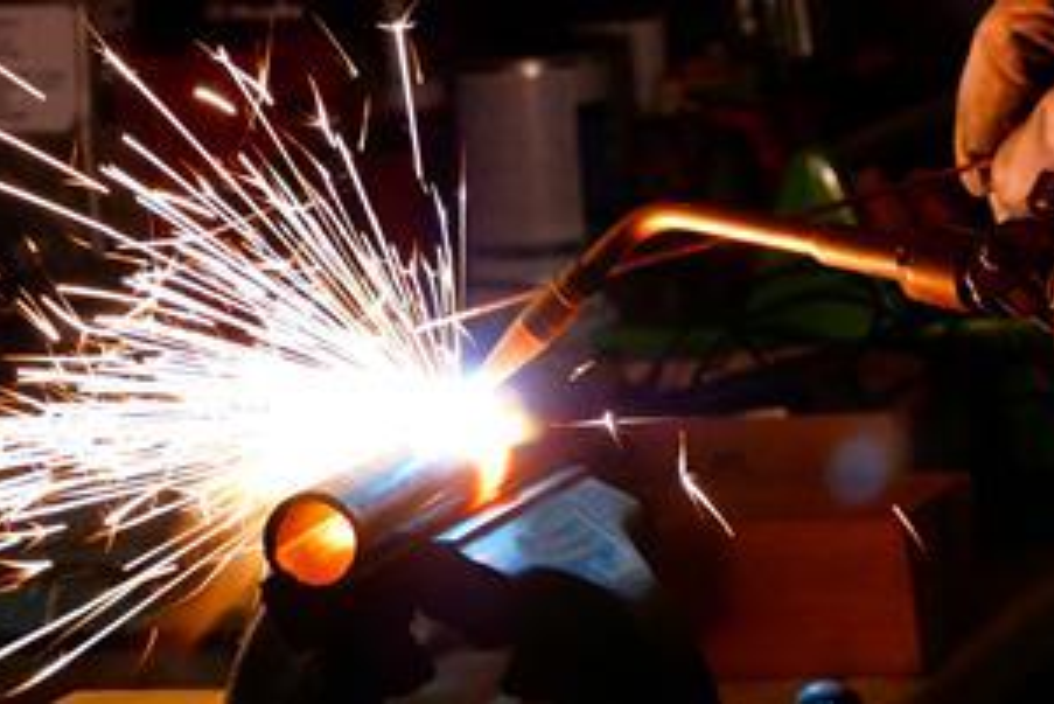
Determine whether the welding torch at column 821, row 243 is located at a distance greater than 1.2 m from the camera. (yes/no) yes
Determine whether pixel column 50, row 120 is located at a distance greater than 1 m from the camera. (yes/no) yes
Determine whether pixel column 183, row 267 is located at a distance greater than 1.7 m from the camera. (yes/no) yes
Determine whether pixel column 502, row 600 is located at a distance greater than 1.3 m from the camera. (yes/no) yes
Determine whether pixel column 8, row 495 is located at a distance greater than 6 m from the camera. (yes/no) no
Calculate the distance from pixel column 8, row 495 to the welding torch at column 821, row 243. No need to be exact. 31 in
